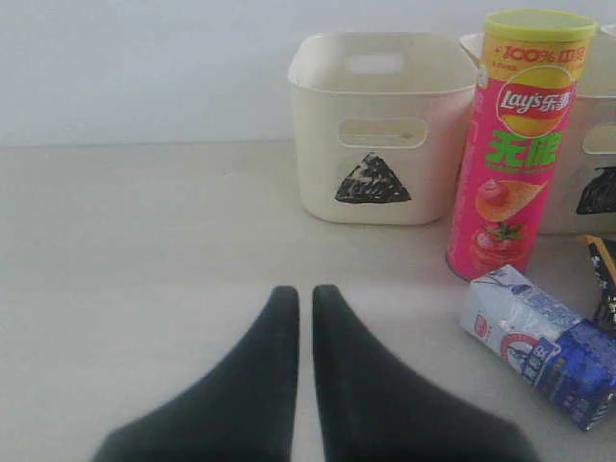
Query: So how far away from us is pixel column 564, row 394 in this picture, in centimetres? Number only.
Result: 28.6
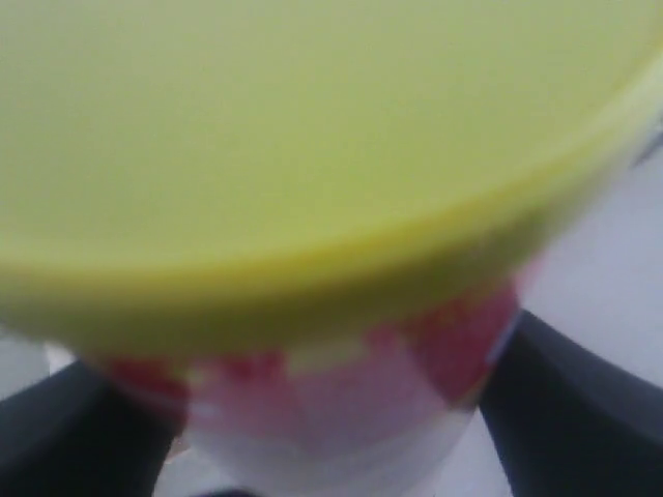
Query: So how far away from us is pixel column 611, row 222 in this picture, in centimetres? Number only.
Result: 44.2
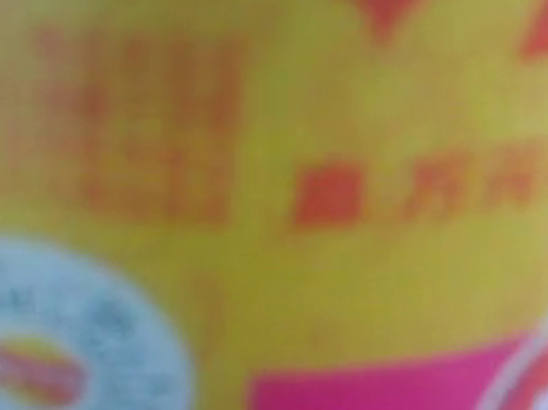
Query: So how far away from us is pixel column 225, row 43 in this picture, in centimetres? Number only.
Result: 5.0
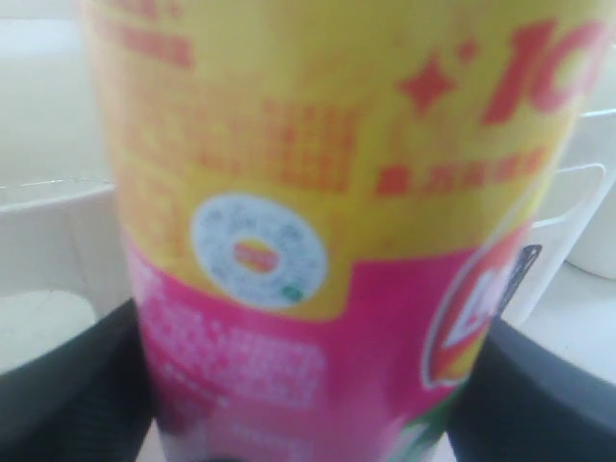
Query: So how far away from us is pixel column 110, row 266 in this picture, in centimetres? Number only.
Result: 12.4
